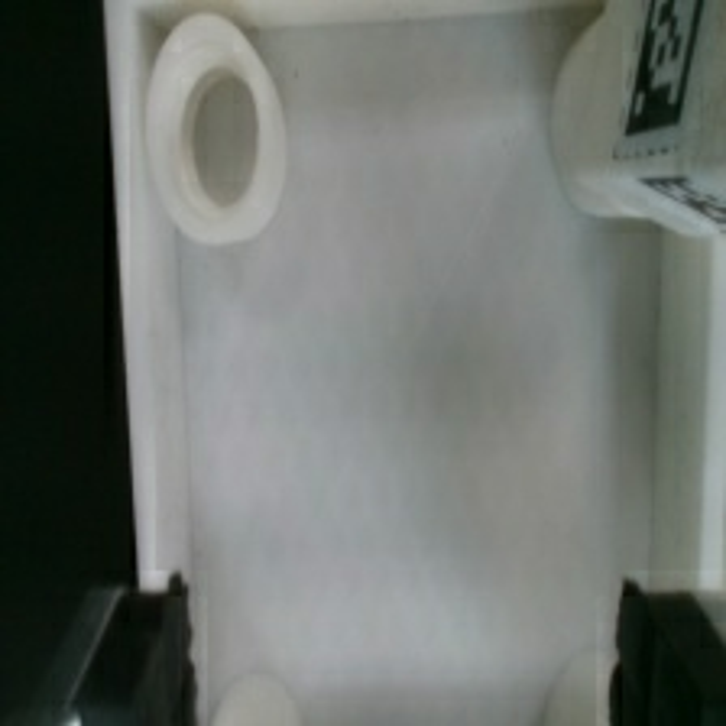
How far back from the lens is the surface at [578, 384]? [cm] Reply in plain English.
The surface at [578, 384] lies at roughly 16.6 cm from the camera.
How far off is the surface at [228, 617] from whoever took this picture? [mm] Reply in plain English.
The z-distance from the camera to the surface at [228, 617] is 172 mm.
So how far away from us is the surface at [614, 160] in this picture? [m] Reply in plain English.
The surface at [614, 160] sits 0.116 m from the camera.
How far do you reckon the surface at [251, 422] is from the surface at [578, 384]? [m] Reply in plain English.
Measured point to point, the surface at [251, 422] and the surface at [578, 384] are 0.106 m apart.
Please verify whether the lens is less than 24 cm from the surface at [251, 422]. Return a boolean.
true
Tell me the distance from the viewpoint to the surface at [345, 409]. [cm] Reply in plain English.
The surface at [345, 409] is at a depth of 16.6 cm.
